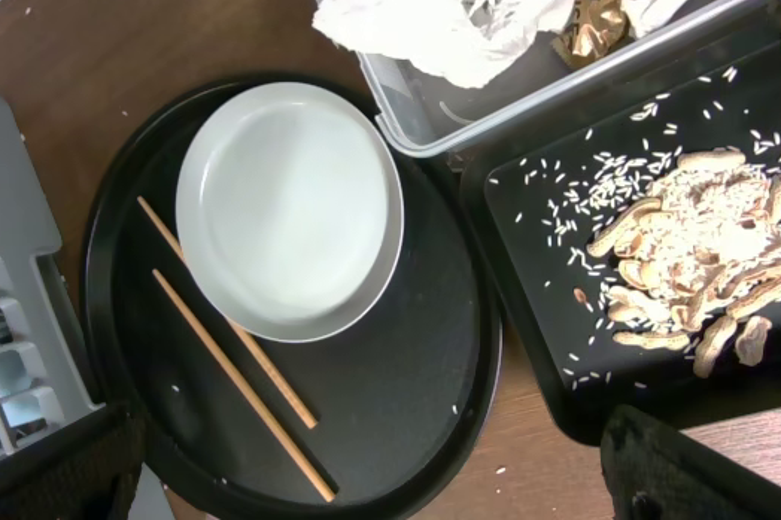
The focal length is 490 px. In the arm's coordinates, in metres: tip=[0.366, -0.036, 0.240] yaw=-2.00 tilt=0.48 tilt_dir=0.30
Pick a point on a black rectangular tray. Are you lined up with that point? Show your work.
Black rectangular tray: pixel (523, 207)
Spot straight below the gripper: (488, 278)
Error right in the image ≈ 0.021 m
Error up in the image ≈ 0.046 m
Image right, in the arm's axes = (cos(yaw), sin(yaw)) = (cos(-2.00), sin(-2.00)) = (-0.416, -0.909)
Image up, in the arm's axes = (-sin(yaw), cos(yaw)) = (0.909, -0.416)
Move = error right · image right + error up · image up = 0.021 · (-0.416, -0.909) + 0.046 · (0.909, -0.416) = (0.033, -0.038) m
Target = tip + move = (0.366, -0.036) + (0.033, -0.038) = (0.399, -0.074) m
Length of the move = √(0.033² + (-0.038)²) = 0.050 m
Lined up (within 0.02 m)? 0.050 ≥ 0.02, so no
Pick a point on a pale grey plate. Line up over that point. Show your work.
Pale grey plate: pixel (288, 207)
Spot straight below the gripper: (488, 278)
Error right in the image ≈ -0.149 m
Error up in the image ≈ 0.045 m
Image right, in the arm's axes = (cos(yaw), sin(yaw)) = (cos(-2.00), sin(-2.00)) = (-0.416, -0.909)
Image up, in the arm's axes = (-sin(yaw), cos(yaw)) = (0.909, -0.416)
Move = error right · image right + error up · image up = -0.149 · (-0.416, -0.909) + 0.045 · (0.909, -0.416) = (0.103, 0.117) m
Target = tip + move = (0.366, -0.036) + (0.103, 0.117) = (0.469, 0.081) m
Length of the move = √(0.103² + 0.117²) = 0.156 m
Already lined up (within 0.02 m)? 0.156 ≥ 0.02, so no
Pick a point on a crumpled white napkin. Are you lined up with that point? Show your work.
Crumpled white napkin: pixel (435, 20)
Spot straight below the gripper: (488, 278)
Error right in the image ≈ -0.022 m
Error up in the image ≈ 0.139 m
Image right, in the arm's axes = (cos(yaw), sin(yaw)) = (cos(-2.00), sin(-2.00)) = (-0.416, -0.909)
Image up, in the arm's axes = (-sin(yaw), cos(yaw)) = (0.909, -0.416)
Move = error right · image right + error up · image up = -0.022 · (-0.416, -0.909) + 0.139 · (0.909, -0.416) = (0.136, -0.038) m
Target = tip + move = (0.366, -0.036) + (0.136, -0.038) = (0.502, -0.074) m
Length of the move = √(0.136² + (-0.038)²) = 0.141 m
Lined up (within 0.02 m)? 0.141 ≥ 0.02, so no
